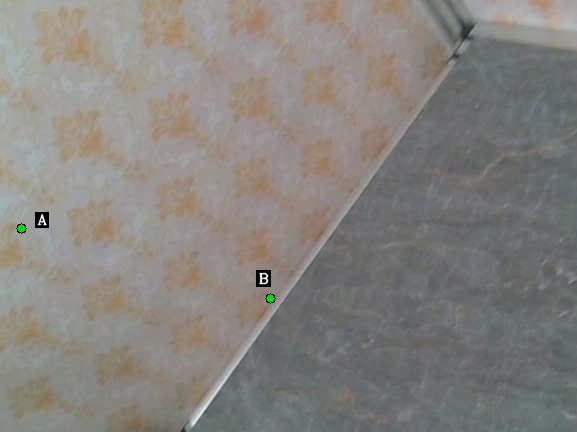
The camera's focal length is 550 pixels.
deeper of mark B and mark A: Mark B
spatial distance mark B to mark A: 317 millimetres
